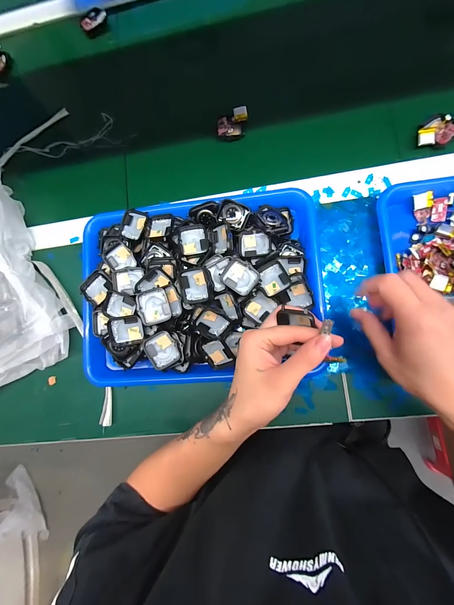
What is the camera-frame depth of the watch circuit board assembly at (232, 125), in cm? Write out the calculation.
Opposite edges: (233, 108), (233, 140)
True size parallel to the image plane ≈ 4.9 cm
Size in pixels = 140 - 108 = 32 px
Focal length ≈ 250 px
Depth = focal length · true size / size in pixels = 250 · 4.9 / 32 = 38.3 cm
